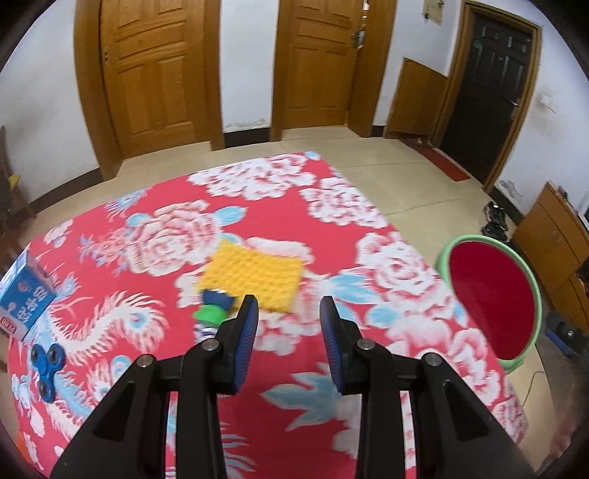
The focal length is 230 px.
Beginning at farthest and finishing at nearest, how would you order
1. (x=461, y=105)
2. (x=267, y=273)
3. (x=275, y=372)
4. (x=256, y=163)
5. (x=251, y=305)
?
(x=461, y=105) → (x=256, y=163) → (x=267, y=273) → (x=275, y=372) → (x=251, y=305)

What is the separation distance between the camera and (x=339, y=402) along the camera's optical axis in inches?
5.28

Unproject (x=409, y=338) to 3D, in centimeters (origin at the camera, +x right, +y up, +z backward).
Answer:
(10.5, -8.4, -16.8)

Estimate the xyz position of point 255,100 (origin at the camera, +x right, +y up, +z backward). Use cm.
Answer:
(-25.1, 98.6, -132.4)

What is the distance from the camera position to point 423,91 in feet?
5.172

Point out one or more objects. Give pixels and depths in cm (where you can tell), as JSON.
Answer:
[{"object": "blue carton", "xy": [24, 295]}, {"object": "blue fidget spinner", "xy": [46, 365]}, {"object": "yellow bumpy sponge", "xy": [254, 276], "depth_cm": 18.8}]

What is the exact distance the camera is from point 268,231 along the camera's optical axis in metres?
0.242

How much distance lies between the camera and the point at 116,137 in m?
1.237

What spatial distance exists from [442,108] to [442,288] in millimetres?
2618

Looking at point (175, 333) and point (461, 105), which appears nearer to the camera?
point (175, 333)

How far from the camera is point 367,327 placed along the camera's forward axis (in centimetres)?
17.6

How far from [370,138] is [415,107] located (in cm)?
65.0

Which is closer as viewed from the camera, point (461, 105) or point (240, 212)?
point (240, 212)

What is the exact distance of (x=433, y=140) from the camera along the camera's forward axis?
2.011 metres

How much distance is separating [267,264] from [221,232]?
0.075m

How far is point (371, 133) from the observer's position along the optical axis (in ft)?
6.230

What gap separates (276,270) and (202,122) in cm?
170.3

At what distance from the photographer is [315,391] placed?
0.460 ft
